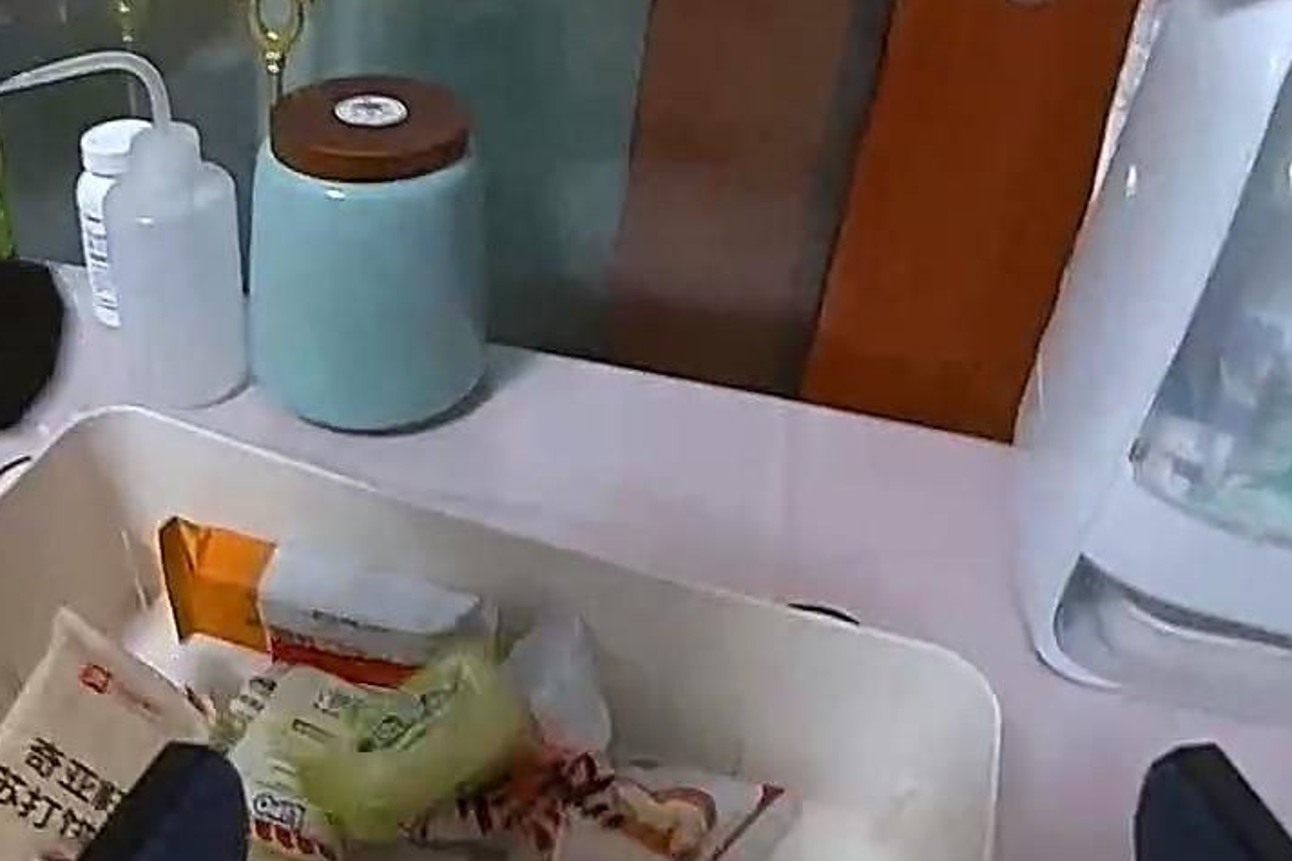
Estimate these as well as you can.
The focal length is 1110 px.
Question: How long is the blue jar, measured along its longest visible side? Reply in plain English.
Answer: Maybe 160 mm.

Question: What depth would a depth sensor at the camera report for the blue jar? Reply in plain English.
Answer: Depth: 439 mm.

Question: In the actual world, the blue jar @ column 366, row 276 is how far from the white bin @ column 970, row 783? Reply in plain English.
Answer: 304 mm

